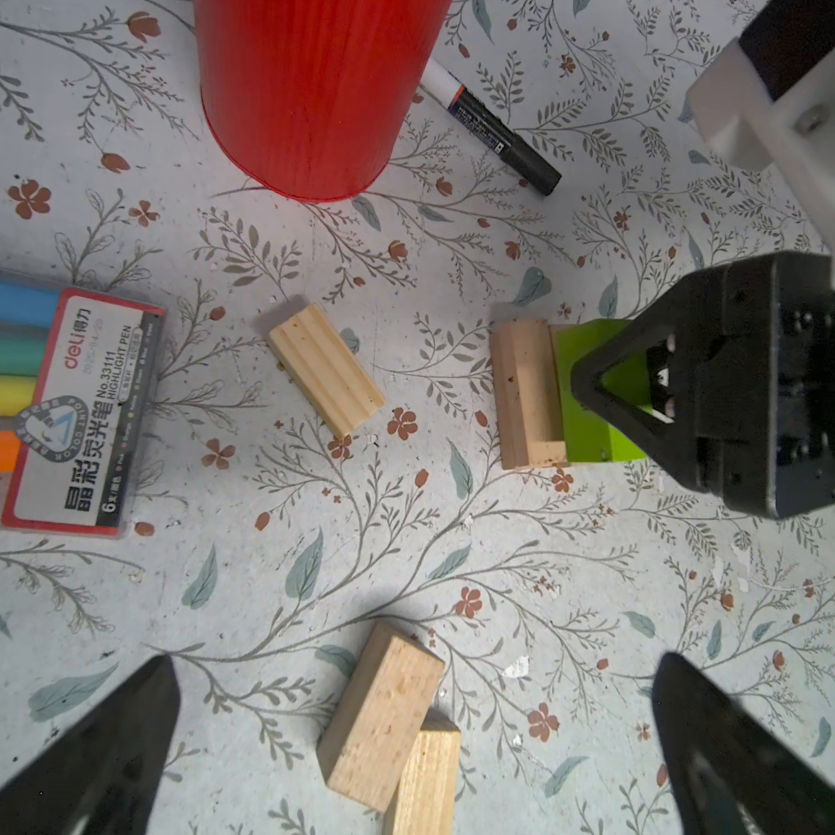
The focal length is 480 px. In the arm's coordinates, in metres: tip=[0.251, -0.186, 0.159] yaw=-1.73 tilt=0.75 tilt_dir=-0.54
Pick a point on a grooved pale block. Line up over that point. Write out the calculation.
Grooved pale block: at (326, 370)
Going straight down, the gripper lands at: (308, 589)
Offset right in the picture ≈ 0.002 m
Offset up in the picture ≈ 0.097 m
Picture right, in the arm's axes = (cos(yaw), sin(yaw)) = (cos(-1.73), sin(-1.73)) = (-0.159, -0.987)
Picture up, in the arm's axes = (-sin(yaw), cos(yaw)) = (0.987, -0.159)
Move = offset right · picture right + offset up · picture up = 0.002 · (-0.159, -0.987) + 0.097 · (0.987, -0.159) = (0.095, -0.017) m
Target = tip + move = (0.251, -0.186) + (0.095, -0.017) = (0.346, -0.203) m
Length of the move = √(0.095² + (-0.017)²) = 0.097 m
Already lined up (within 0.02 m)? 0.097 ≥ 0.02, so no
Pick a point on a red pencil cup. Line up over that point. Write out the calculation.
Red pencil cup: at (311, 50)
Going straight down, the gripper lands at: (308, 589)
Offset right in the picture ≈ -0.021 m
Offset up in the picture ≈ 0.188 m
Picture right, in the arm's axes = (cos(yaw), sin(yaw)) = (cos(-1.73), sin(-1.73)) = (-0.159, -0.987)
Picture up, in the arm's axes = (-sin(yaw), cos(yaw)) = (0.987, -0.159)
Move = offset right · picture right + offset up · picture up = -0.021 · (-0.159, -0.987) + 0.188 · (0.987, -0.159) = (0.189, -0.009) m
Target = tip + move = (0.251, -0.186) + (0.189, -0.009) = (0.440, -0.195) m
Length of the move = √(0.189² + (-0.009)²) = 0.189 m
Already lined up (within 0.02 m)? 0.189 ≥ 0.02, so no
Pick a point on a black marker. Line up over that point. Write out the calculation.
Black marker: at (439, 83)
Going straight down, the gripper lands at: (308, 589)
Offset right in the picture ≈ 0.062 m
Offset up in the picture ≈ 0.270 m
Picture right, in the arm's axes = (cos(yaw), sin(yaw)) = (cos(-1.73), sin(-1.73)) = (-0.159, -0.987)
Picture up, in the arm's axes = (-sin(yaw), cos(yaw)) = (0.987, -0.159)
Move = offset right · picture right + offset up · picture up = 0.062 · (-0.159, -0.987) + 0.270 · (0.987, -0.159) = (0.257, -0.104) m
Target = tip + move = (0.251, -0.186) + (0.257, -0.104) = (0.508, -0.290) m
Length of the move = √(0.257² + (-0.104)²) = 0.277 m
Already lined up (within 0.02 m)? 0.277 ≥ 0.02, so no
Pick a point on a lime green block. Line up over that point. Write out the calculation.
Lime green block: at (596, 442)
Going straight down, the gripper lands at: (308, 589)
Offset right in the picture ≈ 0.122 m
Offset up in the picture ≈ 0.064 m
Picture right, in the arm's axes = (cos(yaw), sin(yaw)) = (cos(-1.73), sin(-1.73)) = (-0.159, -0.987)
Picture up, in the arm's axes = (-sin(yaw), cos(yaw)) = (0.987, -0.159)
Move = offset right · picture right + offset up · picture up = 0.122 · (-0.159, -0.987) + 0.064 · (0.987, -0.159) = (0.044, -0.131) m
Target = tip + move = (0.251, -0.186) + (0.044, -0.131) = (0.295, -0.317) m
Length of the move = √(0.044² + (-0.131)²) = 0.138 m
Already lined up (within 0.02 m)? 0.138 ≥ 0.02, so no
